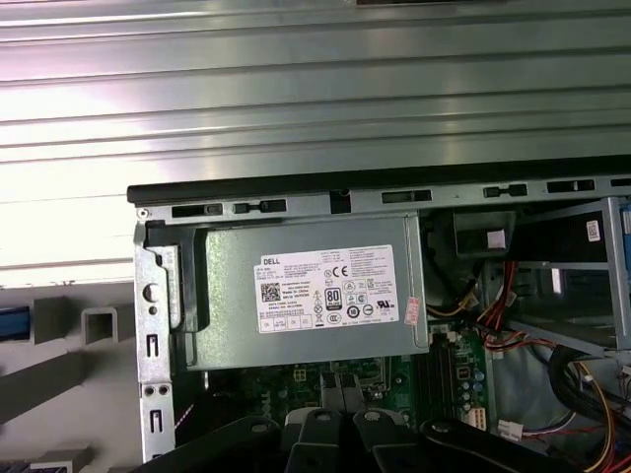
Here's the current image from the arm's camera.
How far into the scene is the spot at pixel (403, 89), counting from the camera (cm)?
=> Its depth is about 38.5cm.
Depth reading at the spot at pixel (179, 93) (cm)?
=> Roughly 38.0cm.
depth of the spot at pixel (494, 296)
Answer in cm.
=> About 35.4cm from the camera.
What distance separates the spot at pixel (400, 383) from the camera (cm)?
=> 35.2cm.
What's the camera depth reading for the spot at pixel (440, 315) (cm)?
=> 34.2cm.
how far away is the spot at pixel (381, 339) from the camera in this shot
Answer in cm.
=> Estimated at 21.5cm.
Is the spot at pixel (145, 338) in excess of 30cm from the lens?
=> no
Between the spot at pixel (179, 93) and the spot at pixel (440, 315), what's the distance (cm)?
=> Somewhere around 32.3cm.
